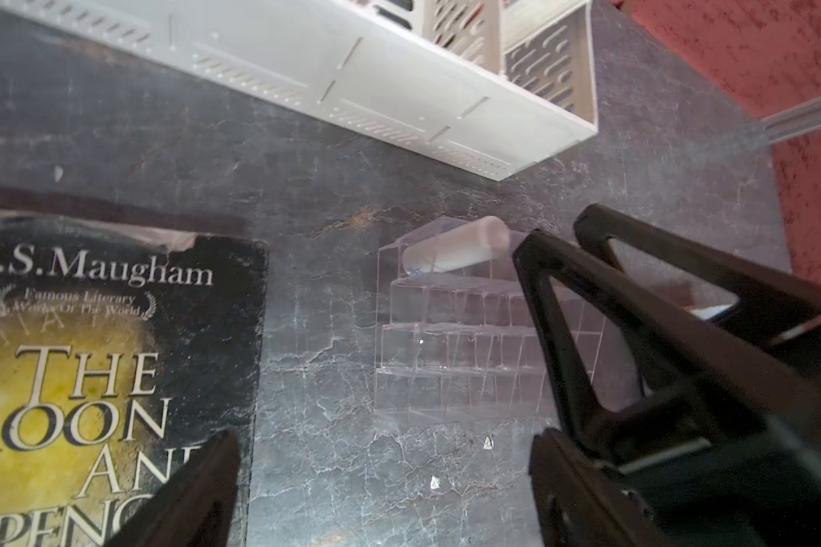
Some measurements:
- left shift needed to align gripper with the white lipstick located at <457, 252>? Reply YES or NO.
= NO
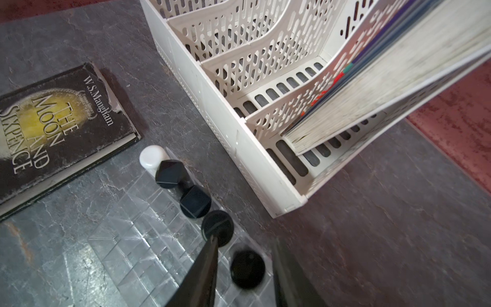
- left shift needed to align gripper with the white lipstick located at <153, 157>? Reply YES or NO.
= YES
